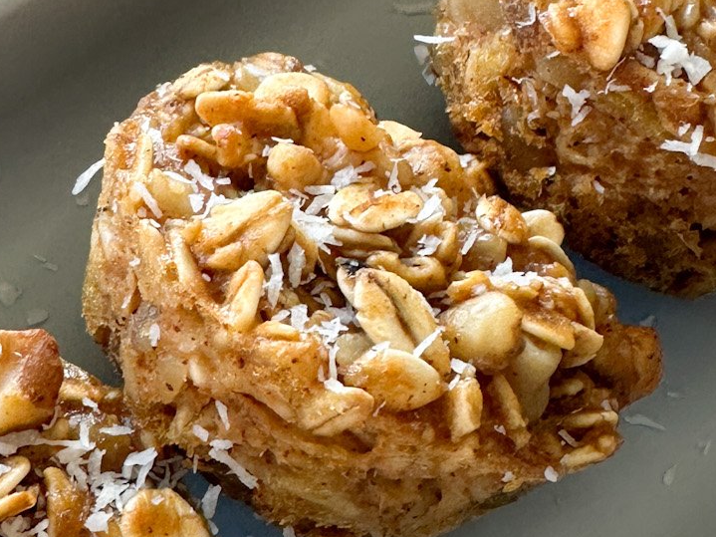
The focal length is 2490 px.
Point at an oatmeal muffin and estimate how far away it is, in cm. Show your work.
Position in the image: (346, 309)
Edge pixels: (106, 166), (598, 460)
Apparent span = sqrt((598 - 106)^2 + (460 - 166)^2) = 573 px
Actual span: about 4.8 cm
Depth = focal length * actual span / apparent span = 2490 * 4.8 / 573 = 20.9 cm
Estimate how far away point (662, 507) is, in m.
0.234
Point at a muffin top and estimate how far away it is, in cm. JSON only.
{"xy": [694, 24], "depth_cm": 21.7}
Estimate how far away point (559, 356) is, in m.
0.206
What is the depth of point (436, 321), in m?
0.203
